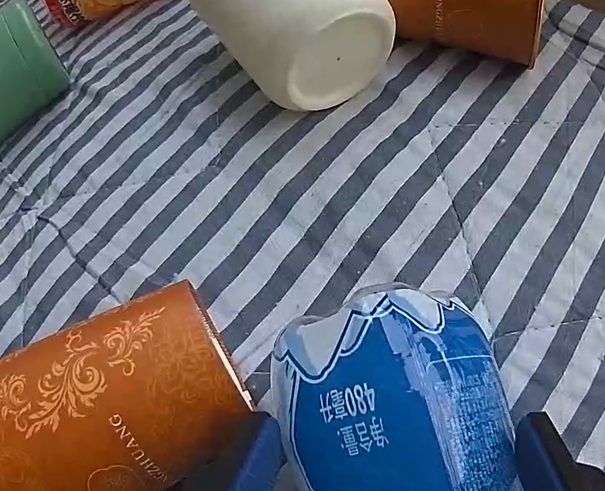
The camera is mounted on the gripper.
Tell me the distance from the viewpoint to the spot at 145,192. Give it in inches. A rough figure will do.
9 inches

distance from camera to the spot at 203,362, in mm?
125 millimetres

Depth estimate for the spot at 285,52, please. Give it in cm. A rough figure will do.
19 centimetres

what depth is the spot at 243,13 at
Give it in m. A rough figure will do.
0.20 metres

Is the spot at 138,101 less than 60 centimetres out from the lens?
yes

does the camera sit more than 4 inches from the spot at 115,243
yes

